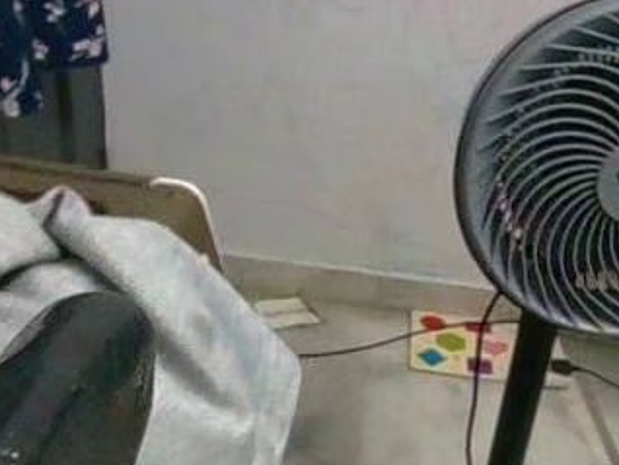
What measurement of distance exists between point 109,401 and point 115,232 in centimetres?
26.5

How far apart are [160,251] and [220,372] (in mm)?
72

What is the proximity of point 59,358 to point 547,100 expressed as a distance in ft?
1.767

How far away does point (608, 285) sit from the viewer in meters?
0.605

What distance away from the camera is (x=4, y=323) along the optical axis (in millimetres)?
258

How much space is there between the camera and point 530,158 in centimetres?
58.4

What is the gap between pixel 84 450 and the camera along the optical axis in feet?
0.251

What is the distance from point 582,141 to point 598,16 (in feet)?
0.284

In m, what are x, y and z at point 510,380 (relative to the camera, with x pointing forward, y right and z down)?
(0.779, 0.202, 0.149)

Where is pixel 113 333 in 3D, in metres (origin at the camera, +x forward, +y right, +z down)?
(0.089, -0.022, 0.011)

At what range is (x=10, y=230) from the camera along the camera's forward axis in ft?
0.936

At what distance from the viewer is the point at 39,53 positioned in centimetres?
113.3

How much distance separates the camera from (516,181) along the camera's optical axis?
1.953 ft

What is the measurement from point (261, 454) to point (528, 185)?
0.337 m

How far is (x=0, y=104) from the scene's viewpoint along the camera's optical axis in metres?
0.929

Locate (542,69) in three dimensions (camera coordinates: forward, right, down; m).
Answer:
(0.562, 0.164, -0.115)

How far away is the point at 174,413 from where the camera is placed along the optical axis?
27.0 centimetres

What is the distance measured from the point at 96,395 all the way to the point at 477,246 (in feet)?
1.790
